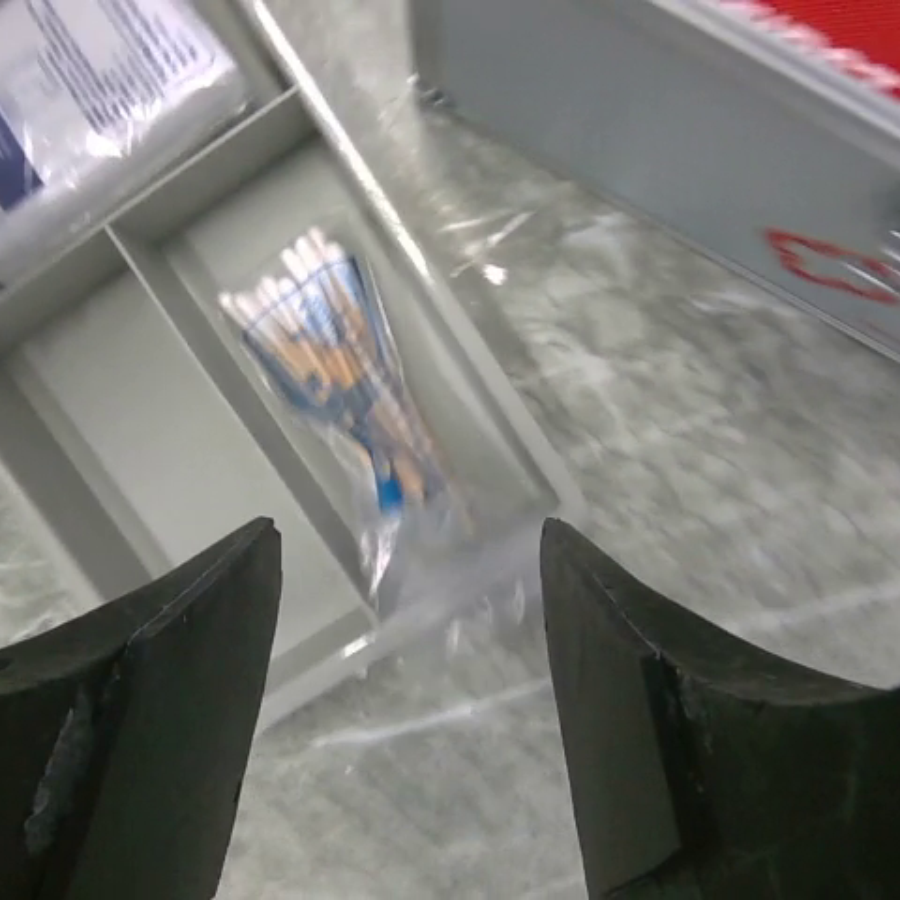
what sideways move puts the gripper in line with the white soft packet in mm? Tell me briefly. Looks like 110 millimeters to the left.
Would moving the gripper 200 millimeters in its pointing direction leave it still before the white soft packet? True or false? False.
